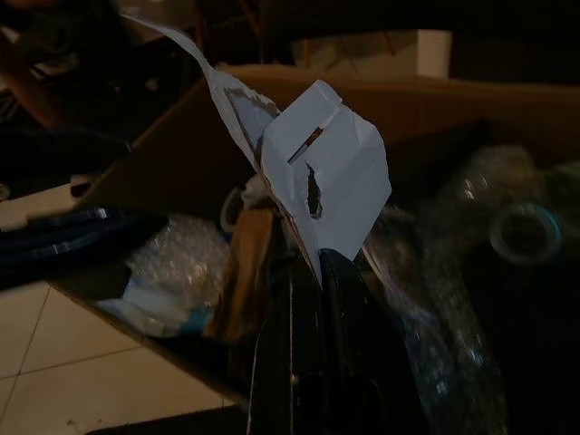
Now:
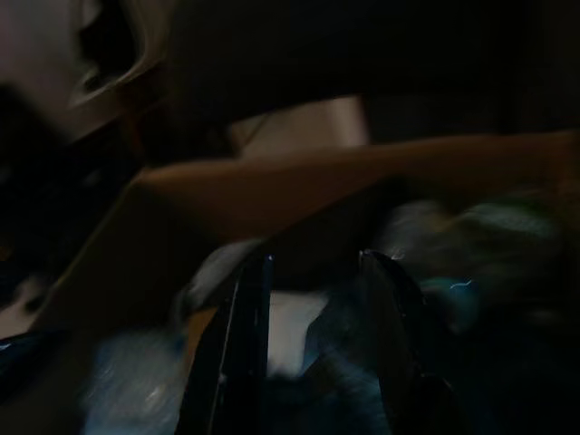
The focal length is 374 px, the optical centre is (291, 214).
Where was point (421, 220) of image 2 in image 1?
[503, 164]
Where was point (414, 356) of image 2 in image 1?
on the gripper
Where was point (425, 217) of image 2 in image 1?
[507, 162]
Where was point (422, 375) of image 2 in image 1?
on the gripper
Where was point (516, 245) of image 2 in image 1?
out of view
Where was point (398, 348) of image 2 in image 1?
on the gripper
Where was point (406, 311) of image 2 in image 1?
on the gripper
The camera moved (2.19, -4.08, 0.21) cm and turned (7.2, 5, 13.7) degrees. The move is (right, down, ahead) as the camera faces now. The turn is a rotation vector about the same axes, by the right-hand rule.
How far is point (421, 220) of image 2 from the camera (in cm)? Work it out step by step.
Same point in image 1: (503, 164)
Lens distortion: small
Without the rotation = (503, 164) rotated by (-7.2, -5, -13.7) degrees = (448, 170)
Disparity in y = 170 - 220 = -50 px
Pixels from centre = 170 - 214 = -44 px
Depth = (focal length * move down - pixels from centre * move ahead) / disparity = (374 * (-4.08) - (-44) * 0.21) / (-50) = (-1525.92 - (-9.24)) / (-50) = -1516.68 / (-50) = 30.3 cm
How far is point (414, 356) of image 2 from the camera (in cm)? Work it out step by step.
Same point in image 1: it moves with the camera, so can't triangulate
Depth ≈ 7.0 cm
